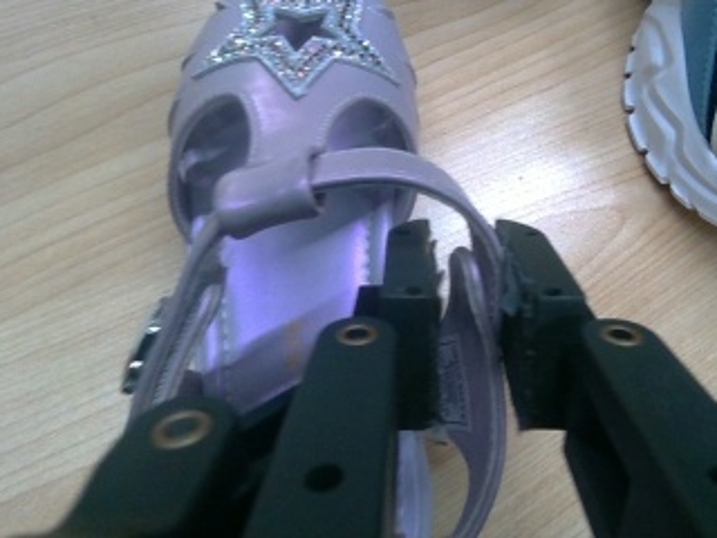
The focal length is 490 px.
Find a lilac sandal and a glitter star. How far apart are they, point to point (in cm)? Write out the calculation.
Lilac sandal: pixel (299, 173), depth ~ 7.2 cm
Glitter star: pixel (296, 34), depth ~ 10.0 cm
Gap in the image plane ~ 3.5 cm
Depth gap = 10.0 - 7.2 = 2.8 cm
Straight-line distance = sqrt(gap in the image plane**2 + depth gap**2) = sqrt(3.5**2 + 2.8**2) = 4.5 cm
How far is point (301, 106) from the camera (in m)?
0.09
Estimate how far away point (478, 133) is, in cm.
17.4
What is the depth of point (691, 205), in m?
0.16
